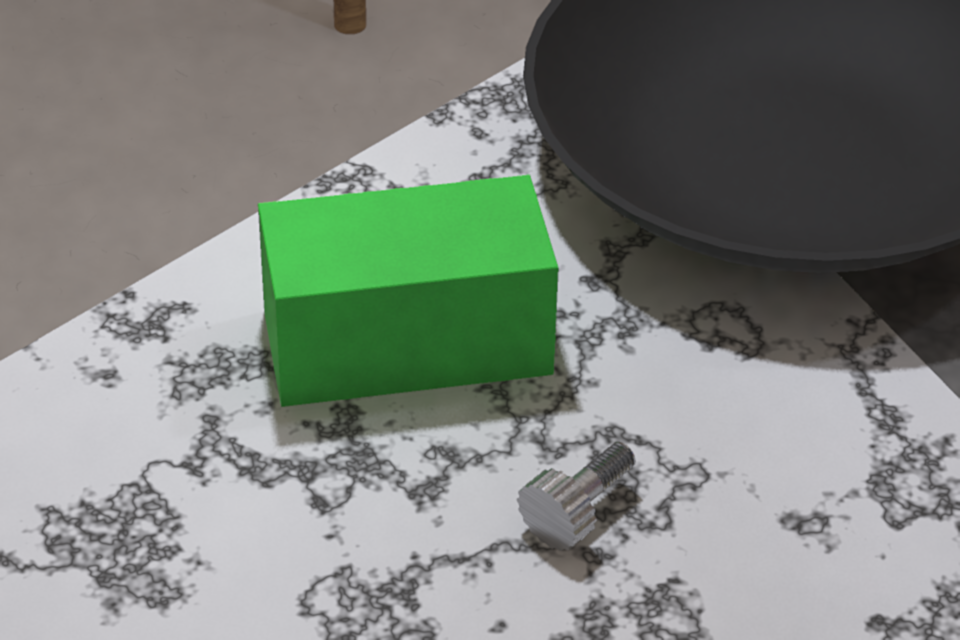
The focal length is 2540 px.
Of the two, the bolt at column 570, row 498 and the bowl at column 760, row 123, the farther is the bowl.
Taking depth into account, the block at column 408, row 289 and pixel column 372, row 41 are 1.535 meters apart.
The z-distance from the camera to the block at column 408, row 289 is 0.641 meters.
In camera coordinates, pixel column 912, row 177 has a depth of 0.727 meters.
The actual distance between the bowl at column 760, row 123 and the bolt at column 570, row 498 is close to 0.174 meters.
